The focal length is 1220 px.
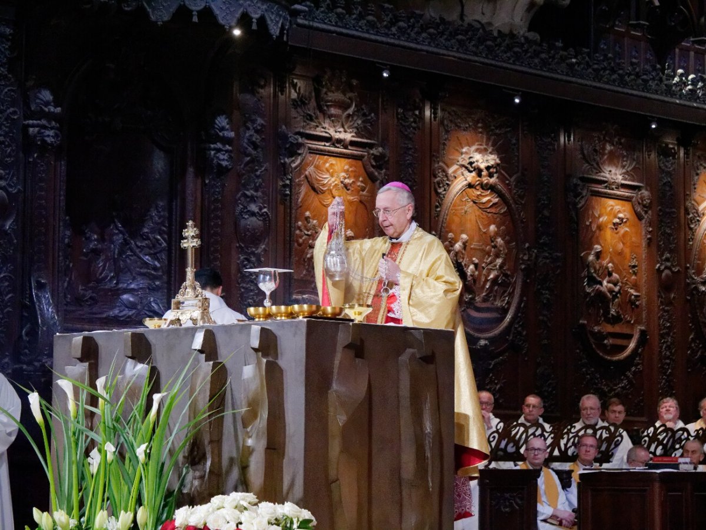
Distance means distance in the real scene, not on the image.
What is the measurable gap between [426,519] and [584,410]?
281 inches

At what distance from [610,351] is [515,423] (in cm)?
350

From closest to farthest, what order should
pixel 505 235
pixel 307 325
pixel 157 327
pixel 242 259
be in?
1. pixel 307 325
2. pixel 157 327
3. pixel 242 259
4. pixel 505 235

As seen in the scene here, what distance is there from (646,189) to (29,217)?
279 inches

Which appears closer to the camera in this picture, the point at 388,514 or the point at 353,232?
the point at 388,514

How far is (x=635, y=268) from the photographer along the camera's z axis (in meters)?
13.4

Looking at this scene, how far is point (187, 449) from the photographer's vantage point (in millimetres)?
4680

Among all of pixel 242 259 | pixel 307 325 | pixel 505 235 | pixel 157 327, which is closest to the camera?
pixel 307 325

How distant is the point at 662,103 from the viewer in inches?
526

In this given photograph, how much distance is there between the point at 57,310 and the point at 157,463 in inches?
233

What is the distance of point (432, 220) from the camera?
11.7 meters

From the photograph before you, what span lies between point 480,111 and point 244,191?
9.91ft

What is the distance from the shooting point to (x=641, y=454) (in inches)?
398

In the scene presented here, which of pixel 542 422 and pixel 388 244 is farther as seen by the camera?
pixel 542 422

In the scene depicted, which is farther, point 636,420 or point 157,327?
point 636,420

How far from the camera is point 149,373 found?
4934 mm

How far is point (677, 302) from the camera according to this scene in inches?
536

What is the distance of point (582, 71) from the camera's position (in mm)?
12719

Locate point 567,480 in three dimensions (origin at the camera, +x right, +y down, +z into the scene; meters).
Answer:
(1.71, 1.72, 9.77)

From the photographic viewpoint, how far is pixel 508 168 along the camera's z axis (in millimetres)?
12461

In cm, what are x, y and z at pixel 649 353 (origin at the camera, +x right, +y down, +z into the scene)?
(323, 96, 1331)

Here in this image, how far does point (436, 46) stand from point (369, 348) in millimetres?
7507

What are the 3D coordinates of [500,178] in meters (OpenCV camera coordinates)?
(1.50, -0.88, 12.41)
